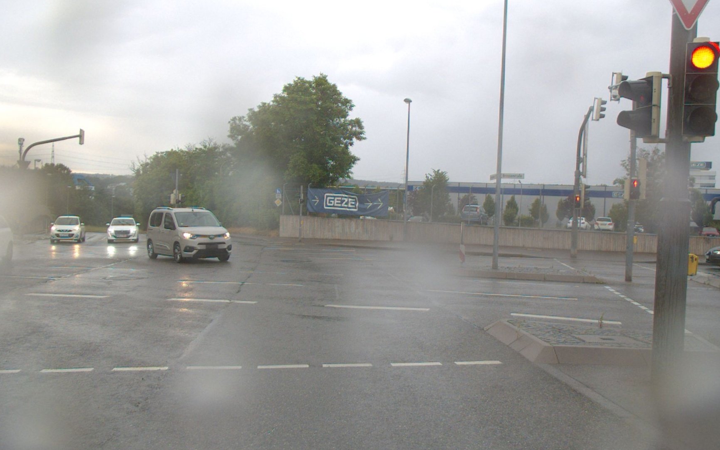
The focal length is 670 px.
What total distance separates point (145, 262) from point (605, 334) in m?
17.5

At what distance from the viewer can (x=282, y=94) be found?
5073 cm

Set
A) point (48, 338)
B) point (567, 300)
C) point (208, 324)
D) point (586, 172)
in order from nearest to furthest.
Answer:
point (48, 338) < point (208, 324) < point (567, 300) < point (586, 172)

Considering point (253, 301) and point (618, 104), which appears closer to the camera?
point (618, 104)

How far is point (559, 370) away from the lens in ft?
23.0

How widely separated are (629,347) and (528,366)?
52.5 inches

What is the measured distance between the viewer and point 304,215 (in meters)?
45.2

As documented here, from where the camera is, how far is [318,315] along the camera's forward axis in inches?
409

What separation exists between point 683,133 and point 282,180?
153 ft

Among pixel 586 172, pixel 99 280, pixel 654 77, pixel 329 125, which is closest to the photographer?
pixel 654 77

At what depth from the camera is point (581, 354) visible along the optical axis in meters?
7.42

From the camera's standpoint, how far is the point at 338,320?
996cm

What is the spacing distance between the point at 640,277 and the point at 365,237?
23.4 meters

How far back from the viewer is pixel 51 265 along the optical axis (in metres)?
20.6

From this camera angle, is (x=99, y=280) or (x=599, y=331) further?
(x=99, y=280)

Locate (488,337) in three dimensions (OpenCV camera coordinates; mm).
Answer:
(1638, 1370, 8681)

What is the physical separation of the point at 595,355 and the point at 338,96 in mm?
43026

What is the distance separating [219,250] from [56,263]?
5.19 m

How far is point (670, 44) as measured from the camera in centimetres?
638

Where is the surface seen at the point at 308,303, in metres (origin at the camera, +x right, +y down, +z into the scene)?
(-0.91, 1.33, 12.08)

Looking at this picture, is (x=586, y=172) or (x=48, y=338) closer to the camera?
(x=48, y=338)

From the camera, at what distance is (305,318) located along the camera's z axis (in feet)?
33.3

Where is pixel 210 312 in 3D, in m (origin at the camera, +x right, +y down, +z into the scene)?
(-2.40, 1.33, 10.79)
